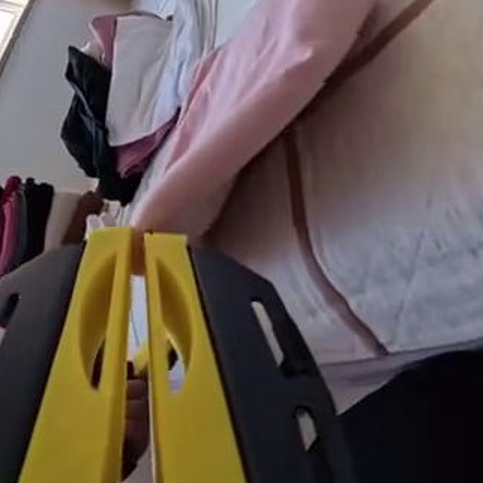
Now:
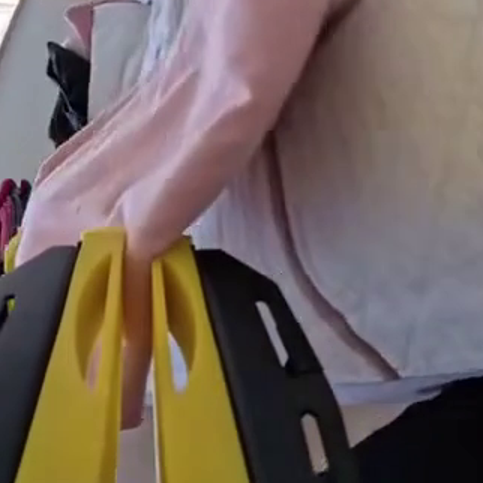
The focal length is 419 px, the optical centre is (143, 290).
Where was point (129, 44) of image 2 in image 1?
[148, 57]
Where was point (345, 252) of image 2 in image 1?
[351, 245]
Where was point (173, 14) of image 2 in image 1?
[196, 33]
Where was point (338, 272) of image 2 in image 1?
[344, 261]
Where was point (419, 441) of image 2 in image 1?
[406, 398]
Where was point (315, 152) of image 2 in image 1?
[331, 166]
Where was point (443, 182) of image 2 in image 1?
[430, 192]
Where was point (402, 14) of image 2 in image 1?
[409, 67]
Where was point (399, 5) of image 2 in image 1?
[407, 60]
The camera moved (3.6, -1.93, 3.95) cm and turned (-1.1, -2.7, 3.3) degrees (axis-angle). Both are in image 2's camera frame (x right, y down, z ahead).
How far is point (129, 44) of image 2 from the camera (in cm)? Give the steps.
In image 1: (148, 57)
Lens distortion: too large to triangulate
Depth by eye ≈ 57.7 cm
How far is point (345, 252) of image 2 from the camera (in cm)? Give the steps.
In image 1: (351, 245)
Lens distortion: too large to triangulate
Depth by eye ≈ 17.1 cm
